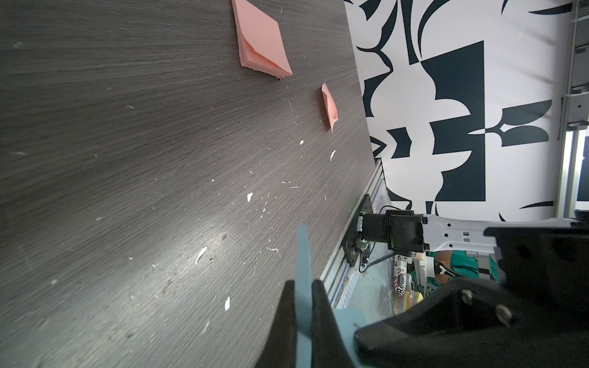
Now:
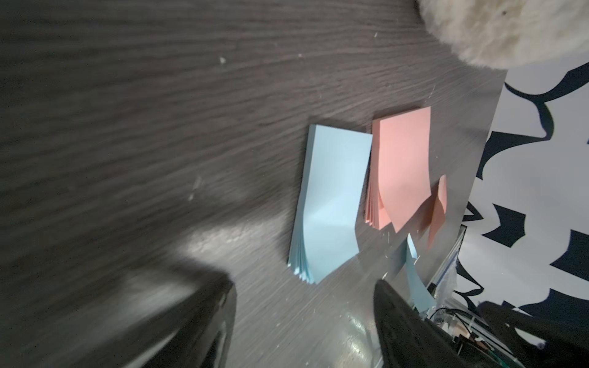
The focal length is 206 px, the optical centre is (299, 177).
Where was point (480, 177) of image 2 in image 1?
[371, 115]
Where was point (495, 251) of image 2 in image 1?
[403, 164]
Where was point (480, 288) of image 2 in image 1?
[410, 202]
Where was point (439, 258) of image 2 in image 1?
[362, 172]
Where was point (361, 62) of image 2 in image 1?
out of view
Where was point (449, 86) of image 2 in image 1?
[294, 15]
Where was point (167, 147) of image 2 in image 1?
out of view
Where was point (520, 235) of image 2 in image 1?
[409, 144]
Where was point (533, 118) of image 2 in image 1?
[379, 62]
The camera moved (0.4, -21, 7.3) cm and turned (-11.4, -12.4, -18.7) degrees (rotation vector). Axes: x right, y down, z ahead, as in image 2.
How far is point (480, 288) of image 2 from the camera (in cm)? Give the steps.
In image 1: (410, 202)
Lens distortion: small, but non-square pixels can throw off triangulation
Estimated depth ≈ 59.9 cm
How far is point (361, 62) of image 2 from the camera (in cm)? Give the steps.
In image 1: out of view, so can't triangulate
Estimated depth ≈ 10.9 cm
